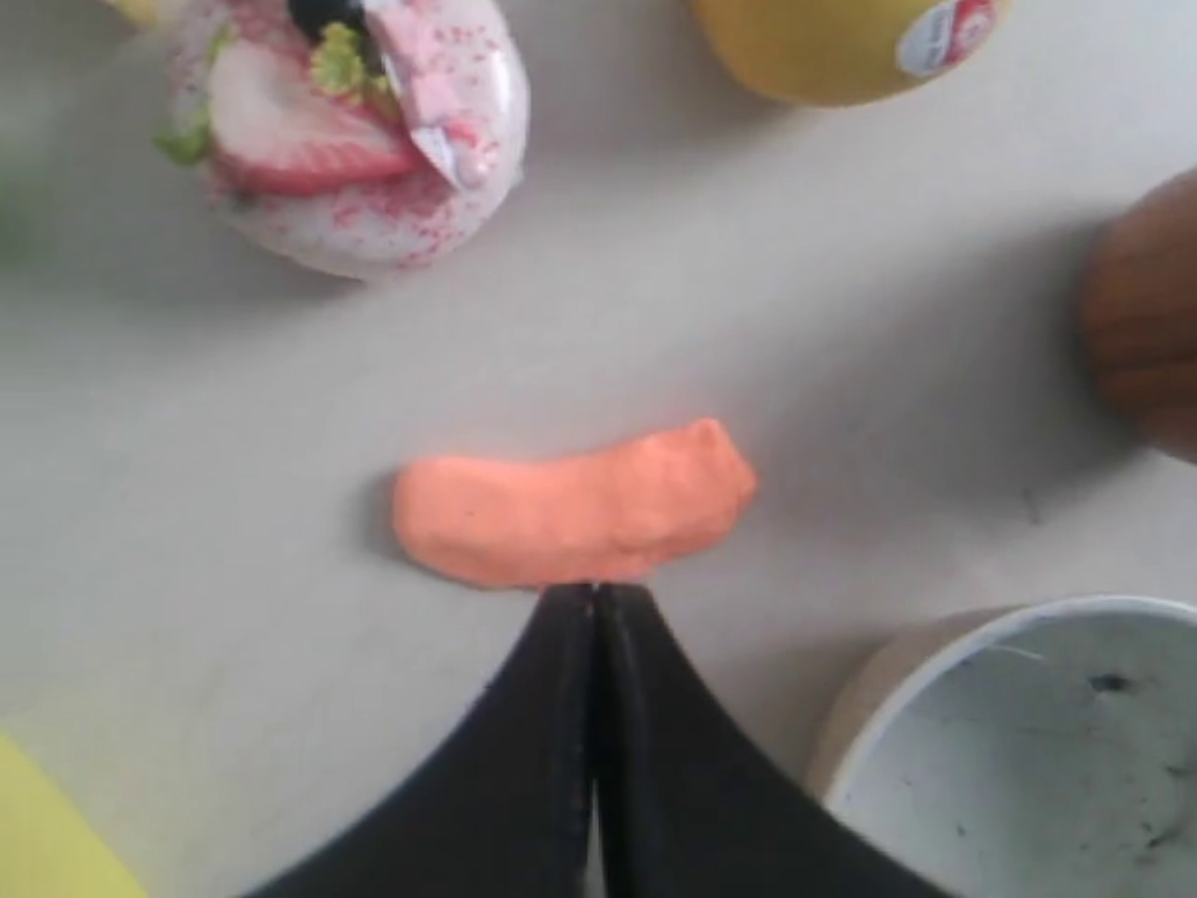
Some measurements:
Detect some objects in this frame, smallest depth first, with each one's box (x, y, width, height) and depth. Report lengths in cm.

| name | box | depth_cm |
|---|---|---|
| strawberry cupcake | [157, 0, 372, 279] | 16.2 |
| yellow object | [690, 0, 318, 107] | 18.2 |
| orange sausage-shaped object | [393, 419, 364, 168] | 21.5 |

